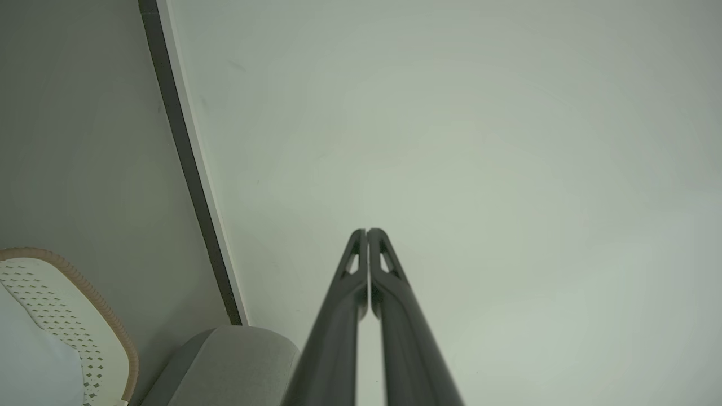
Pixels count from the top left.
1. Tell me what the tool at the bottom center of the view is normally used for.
It is used for grasping and holding objects.
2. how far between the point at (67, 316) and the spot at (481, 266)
93.1 cm.
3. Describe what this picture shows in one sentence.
A dark two-fingered gripper points toward a plain pale surface, with a dark strip along its edge, and a cream perforated object with a tan rim and a rounded grey object at the lower left.
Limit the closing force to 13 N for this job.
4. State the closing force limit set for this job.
13 N
